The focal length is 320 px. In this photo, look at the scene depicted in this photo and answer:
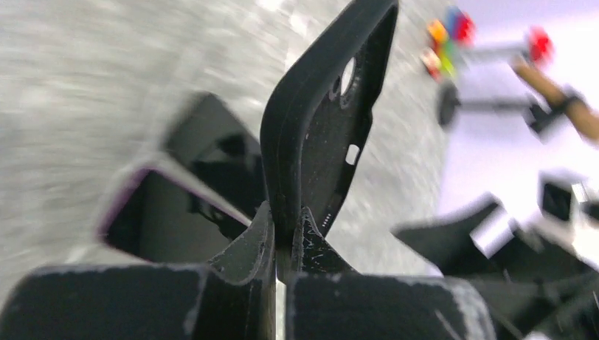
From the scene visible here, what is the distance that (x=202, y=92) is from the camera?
0.299 m

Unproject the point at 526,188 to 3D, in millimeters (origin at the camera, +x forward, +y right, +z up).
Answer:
(728, 529, -42)

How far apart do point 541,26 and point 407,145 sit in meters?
0.483

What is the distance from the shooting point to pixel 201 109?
11.43 inches

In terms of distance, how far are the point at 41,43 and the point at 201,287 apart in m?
0.256

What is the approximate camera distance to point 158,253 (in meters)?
0.278

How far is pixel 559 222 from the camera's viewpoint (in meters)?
0.298

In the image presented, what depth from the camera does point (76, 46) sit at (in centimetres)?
22.4

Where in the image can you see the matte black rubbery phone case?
[324,120]

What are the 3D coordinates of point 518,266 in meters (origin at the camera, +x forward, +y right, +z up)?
(0.281, 0.198, -0.087)

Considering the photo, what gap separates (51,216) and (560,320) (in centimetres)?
37.8

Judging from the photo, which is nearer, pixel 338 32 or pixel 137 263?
pixel 338 32

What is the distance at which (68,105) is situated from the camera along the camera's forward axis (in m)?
0.225

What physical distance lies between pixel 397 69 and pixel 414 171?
22.7 cm

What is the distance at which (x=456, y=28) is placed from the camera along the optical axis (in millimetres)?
626

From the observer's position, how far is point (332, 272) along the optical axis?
0.075 metres

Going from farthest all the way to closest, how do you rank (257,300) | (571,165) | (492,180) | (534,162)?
(492,180) > (534,162) > (571,165) > (257,300)

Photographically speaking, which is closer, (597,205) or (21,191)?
(21,191)
